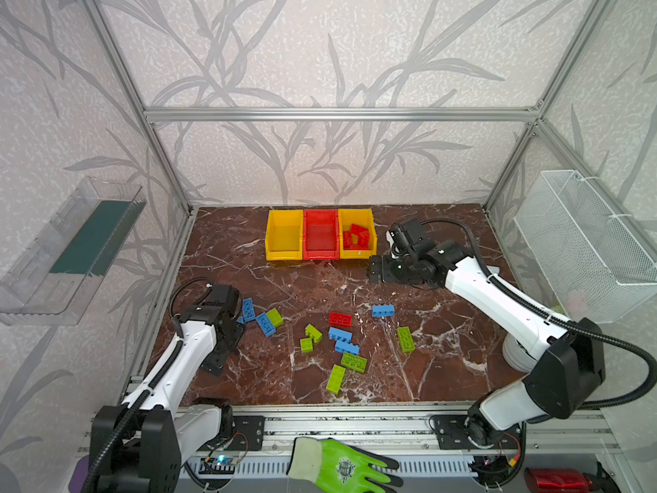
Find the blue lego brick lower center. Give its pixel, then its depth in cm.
(341, 346), 85.7 cm
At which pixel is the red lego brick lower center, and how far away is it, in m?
(344, 321), 0.922 m
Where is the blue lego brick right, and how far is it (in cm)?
(379, 310), 93.2 cm
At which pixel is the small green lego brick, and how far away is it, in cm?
(306, 345), 87.4 cm
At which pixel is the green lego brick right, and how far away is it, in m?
(407, 343), 0.873 m
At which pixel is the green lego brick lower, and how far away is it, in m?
(352, 362), 0.841 m
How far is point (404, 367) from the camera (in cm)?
84.9
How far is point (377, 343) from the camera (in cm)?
89.5
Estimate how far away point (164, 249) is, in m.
1.13
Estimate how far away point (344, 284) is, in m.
1.02
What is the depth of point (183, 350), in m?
0.51
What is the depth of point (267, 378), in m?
0.83
